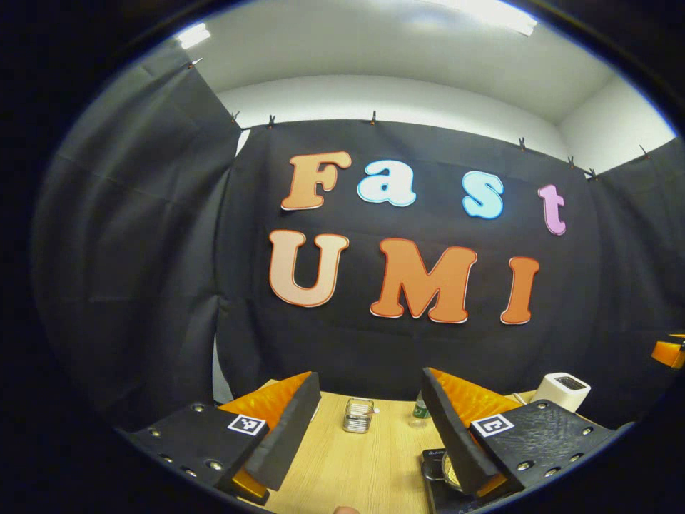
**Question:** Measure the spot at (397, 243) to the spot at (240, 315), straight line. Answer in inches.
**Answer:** 29 inches.

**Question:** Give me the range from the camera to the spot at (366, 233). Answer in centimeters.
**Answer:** 83 centimeters.

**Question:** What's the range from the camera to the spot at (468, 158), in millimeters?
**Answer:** 760 millimeters.

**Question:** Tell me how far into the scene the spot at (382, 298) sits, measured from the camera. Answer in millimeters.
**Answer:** 788 millimeters.

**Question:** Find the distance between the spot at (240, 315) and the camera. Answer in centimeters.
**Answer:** 89 centimeters.

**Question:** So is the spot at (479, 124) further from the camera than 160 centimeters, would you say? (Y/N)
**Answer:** N.

